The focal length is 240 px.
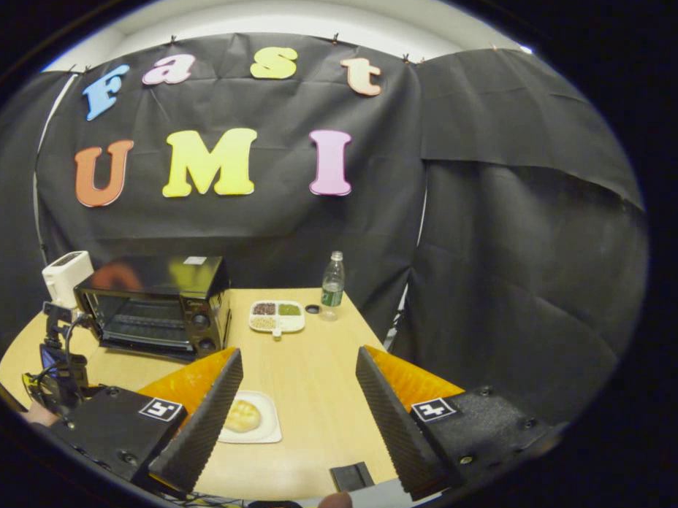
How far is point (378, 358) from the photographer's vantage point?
131 millimetres

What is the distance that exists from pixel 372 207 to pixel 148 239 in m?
0.917

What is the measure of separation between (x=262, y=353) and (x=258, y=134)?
2.760 ft

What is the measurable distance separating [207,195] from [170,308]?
1.582 feet

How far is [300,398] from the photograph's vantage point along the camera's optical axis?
36.0cm

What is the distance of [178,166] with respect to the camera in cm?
65.6

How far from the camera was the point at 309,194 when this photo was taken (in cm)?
85.9

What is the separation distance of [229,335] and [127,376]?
291 millimetres

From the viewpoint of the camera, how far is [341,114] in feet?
2.758

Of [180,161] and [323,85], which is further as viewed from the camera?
[323,85]

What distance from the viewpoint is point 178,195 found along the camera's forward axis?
26.94 inches

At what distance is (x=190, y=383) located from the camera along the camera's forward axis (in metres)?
0.082

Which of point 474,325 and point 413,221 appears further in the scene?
point 413,221

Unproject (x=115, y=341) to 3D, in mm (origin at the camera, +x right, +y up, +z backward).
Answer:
(-492, -228, -303)

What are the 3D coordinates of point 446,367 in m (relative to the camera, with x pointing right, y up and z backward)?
(0.477, -0.526, -0.805)

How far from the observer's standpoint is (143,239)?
651mm

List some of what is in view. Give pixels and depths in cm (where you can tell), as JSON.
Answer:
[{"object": "small black block", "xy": [349, 476]}, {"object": "oven", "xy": [158, 307], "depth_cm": 46.1}, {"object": "bun", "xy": [242, 415], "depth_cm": 27.6}, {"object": "bottle cap", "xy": [310, 309], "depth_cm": 67.3}]

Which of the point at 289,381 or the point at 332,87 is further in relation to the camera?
the point at 332,87
